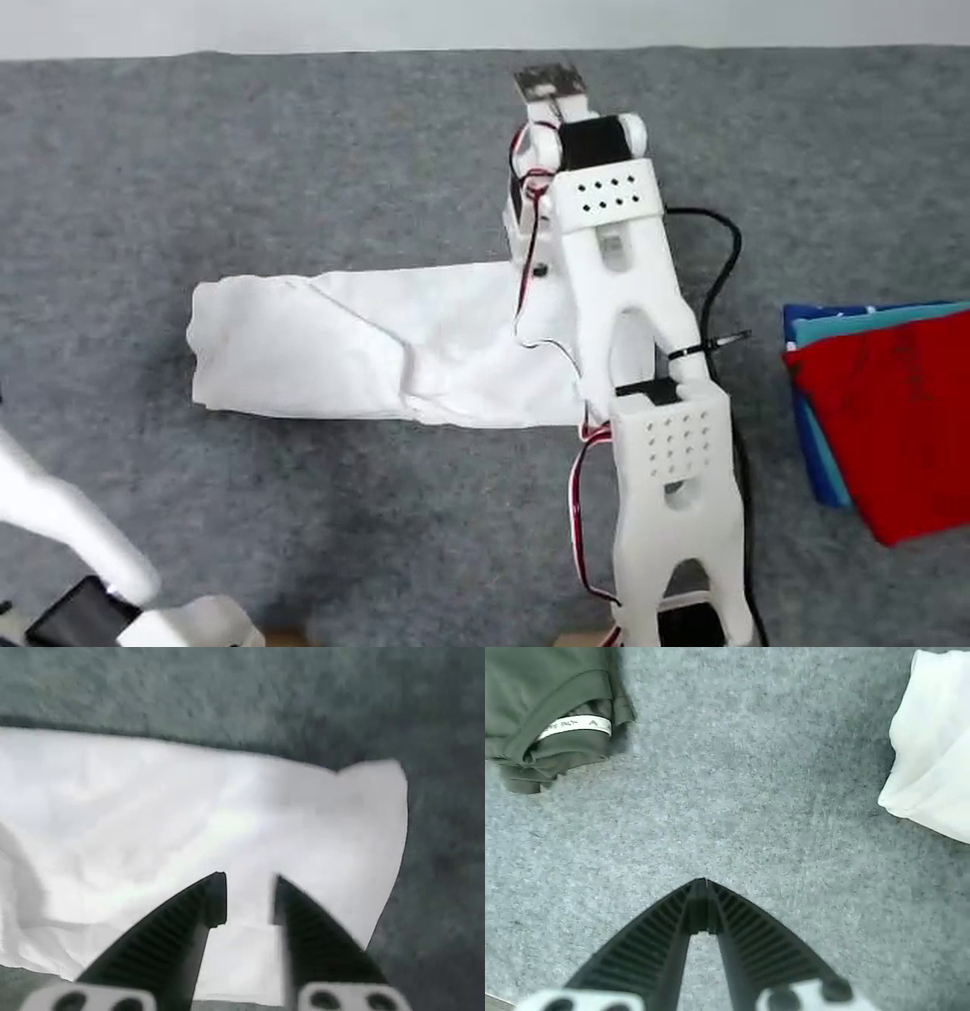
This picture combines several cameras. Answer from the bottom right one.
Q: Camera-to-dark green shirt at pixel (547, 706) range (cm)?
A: Approximately 23.6 cm.
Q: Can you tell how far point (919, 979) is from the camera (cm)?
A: Approximately 24.4 cm.
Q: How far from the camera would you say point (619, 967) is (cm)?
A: Approximately 8.5 cm.
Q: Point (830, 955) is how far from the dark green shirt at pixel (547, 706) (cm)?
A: Approximately 26.8 cm.
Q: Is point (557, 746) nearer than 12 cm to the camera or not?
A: No.
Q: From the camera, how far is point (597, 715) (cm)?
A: Approximately 23.8 cm.
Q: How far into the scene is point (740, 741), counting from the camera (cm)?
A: Approximately 25.0 cm.
